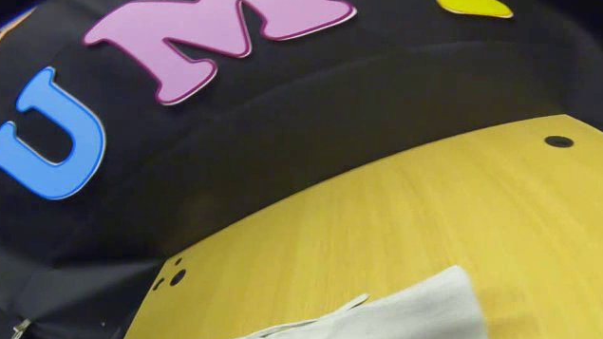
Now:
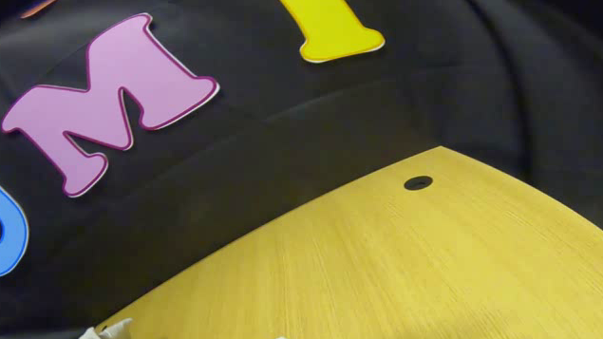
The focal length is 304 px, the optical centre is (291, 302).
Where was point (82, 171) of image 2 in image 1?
[183, 77]
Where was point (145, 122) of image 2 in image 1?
[268, 31]
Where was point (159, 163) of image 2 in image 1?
[278, 76]
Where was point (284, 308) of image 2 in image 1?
[437, 243]
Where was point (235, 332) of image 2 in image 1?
[372, 266]
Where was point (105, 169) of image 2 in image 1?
[213, 75]
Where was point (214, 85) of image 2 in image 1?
[350, 9]
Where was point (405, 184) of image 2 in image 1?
[540, 142]
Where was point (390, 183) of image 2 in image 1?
[523, 138]
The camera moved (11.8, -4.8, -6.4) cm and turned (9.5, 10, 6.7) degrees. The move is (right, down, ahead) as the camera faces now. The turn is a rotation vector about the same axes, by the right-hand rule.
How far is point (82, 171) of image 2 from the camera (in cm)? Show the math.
Match in image 1: (183, 77)
Lens distortion: too large to triangulate
Estimated depth ~ 43.2 cm
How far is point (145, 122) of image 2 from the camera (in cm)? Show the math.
Match in image 1: (268, 31)
Lens distortion: too large to triangulate
Estimated depth ~ 40.3 cm
